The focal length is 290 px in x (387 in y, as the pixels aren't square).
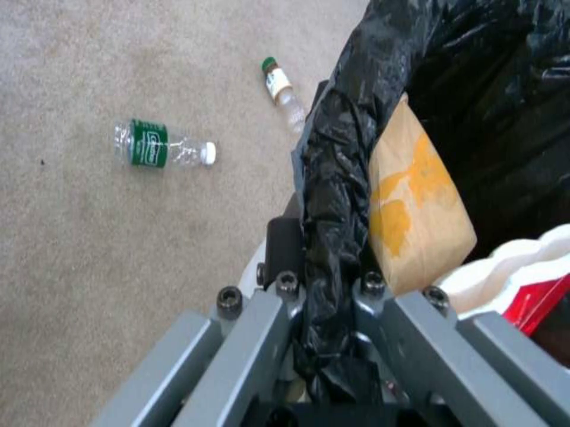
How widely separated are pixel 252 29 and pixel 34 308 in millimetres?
715

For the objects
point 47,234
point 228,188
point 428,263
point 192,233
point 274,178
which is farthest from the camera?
point 274,178

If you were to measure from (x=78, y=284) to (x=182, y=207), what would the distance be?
18.2cm

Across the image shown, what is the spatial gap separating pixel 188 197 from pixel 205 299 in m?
0.149

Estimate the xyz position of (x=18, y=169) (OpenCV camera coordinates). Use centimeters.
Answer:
(-39.5, -4.9, 42.7)

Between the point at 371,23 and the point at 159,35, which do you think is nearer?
the point at 371,23

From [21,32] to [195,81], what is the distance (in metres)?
0.302

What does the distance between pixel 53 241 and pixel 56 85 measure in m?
0.229

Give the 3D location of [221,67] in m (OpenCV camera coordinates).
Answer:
(-0.155, -0.271, 0.719)

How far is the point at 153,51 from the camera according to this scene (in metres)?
0.636

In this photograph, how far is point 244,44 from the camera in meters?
0.796

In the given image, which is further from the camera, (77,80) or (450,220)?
(77,80)

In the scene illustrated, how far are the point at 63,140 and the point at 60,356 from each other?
26.0cm

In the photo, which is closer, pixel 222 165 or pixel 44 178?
pixel 44 178

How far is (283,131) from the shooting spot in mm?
735

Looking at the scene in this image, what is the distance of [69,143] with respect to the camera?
47.6cm

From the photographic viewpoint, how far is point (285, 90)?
2.422 feet

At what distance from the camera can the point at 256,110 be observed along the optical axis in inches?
28.31

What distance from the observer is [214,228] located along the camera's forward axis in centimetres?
54.4

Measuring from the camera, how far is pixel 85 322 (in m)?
0.397

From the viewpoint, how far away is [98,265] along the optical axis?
0.431m

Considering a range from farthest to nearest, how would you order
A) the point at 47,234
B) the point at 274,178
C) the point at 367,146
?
1. the point at 274,178
2. the point at 47,234
3. the point at 367,146

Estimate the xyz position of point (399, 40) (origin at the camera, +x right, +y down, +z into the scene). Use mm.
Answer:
(51, -57, 127)
